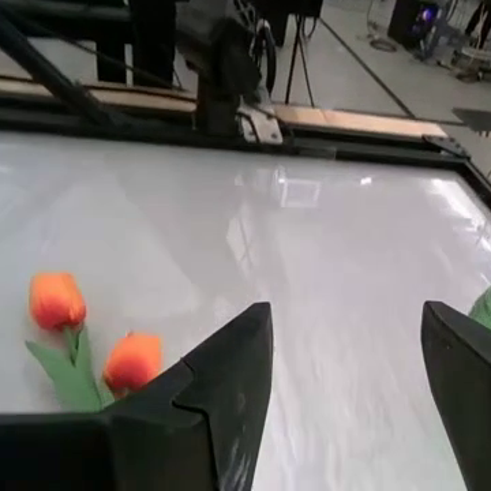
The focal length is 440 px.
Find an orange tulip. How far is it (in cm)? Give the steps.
Location: (56, 295)
Edges: (57, 273), (57, 330)
Size in the image = 330 − 273 = 57 px
Actual size ≈ 4.1 cm
Distance from the camera = focal length × actual size ÷ size in the image = 440 × 4.1 ÷ 57 = 31.6 cm
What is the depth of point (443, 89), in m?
4.048
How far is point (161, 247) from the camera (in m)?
0.416
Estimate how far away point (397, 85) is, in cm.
378.9
